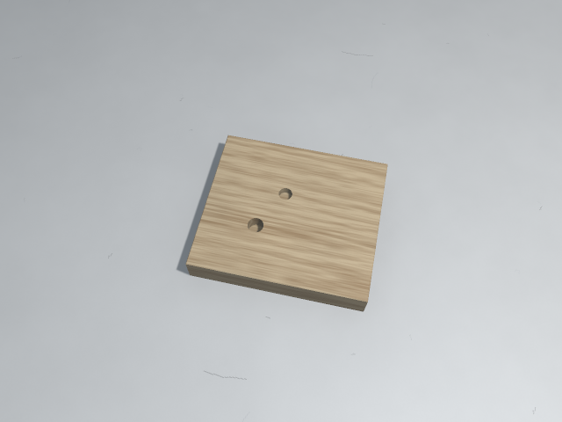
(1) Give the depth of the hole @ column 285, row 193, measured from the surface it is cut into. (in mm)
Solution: 6
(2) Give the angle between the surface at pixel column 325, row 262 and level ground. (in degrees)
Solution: 0
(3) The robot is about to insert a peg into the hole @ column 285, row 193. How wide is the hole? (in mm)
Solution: 9
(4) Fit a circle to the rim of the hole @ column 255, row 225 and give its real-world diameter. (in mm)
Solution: 10
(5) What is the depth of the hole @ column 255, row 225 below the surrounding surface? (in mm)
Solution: 9
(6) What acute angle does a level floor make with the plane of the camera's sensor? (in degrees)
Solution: 29
